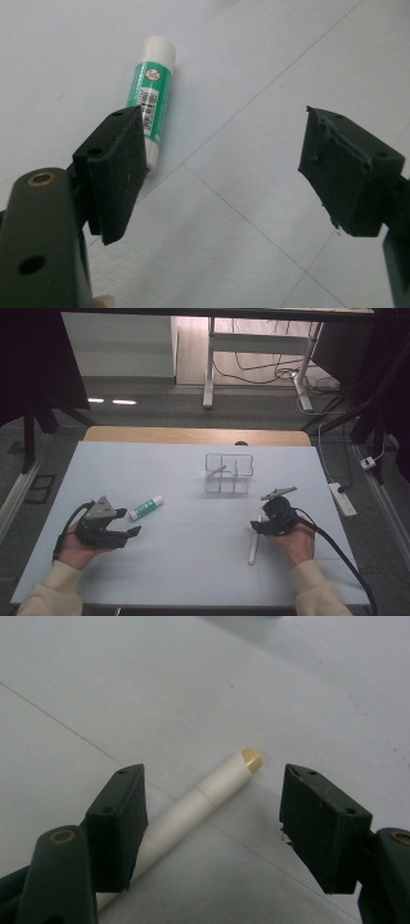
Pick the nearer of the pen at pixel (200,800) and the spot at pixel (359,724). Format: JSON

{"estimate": "pen at pixel (200,800)"}

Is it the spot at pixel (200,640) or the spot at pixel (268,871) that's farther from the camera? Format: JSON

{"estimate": "spot at pixel (200,640)"}

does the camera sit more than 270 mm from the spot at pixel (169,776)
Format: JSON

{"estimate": false}

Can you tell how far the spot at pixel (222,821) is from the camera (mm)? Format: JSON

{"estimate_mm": 119}

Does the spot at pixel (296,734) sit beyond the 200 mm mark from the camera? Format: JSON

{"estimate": false}

